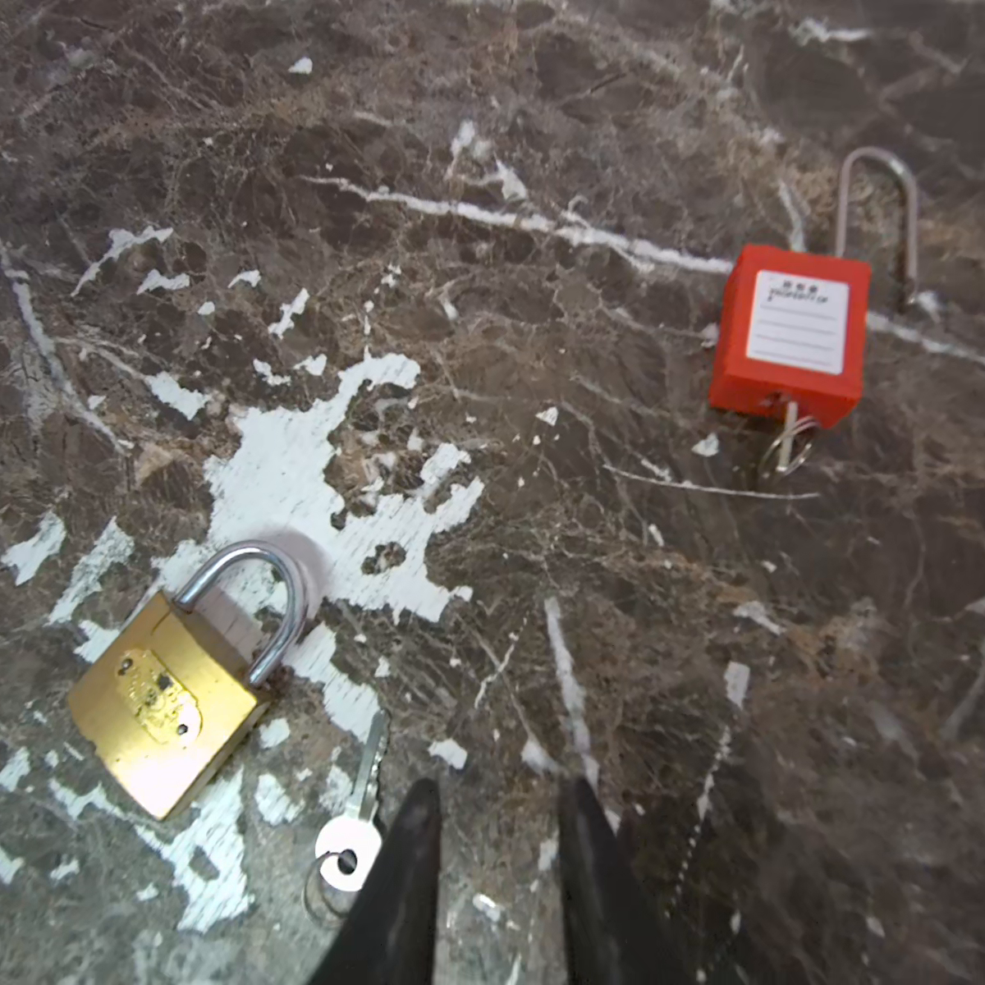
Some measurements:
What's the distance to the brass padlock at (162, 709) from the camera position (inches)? Approximately 6.1 inches.
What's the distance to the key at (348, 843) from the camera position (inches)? Approximately 6.2 inches.
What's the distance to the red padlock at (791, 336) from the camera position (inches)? Approximately 6.5 inches.
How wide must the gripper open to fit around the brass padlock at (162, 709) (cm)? I'd put it at 4.9 centimeters.
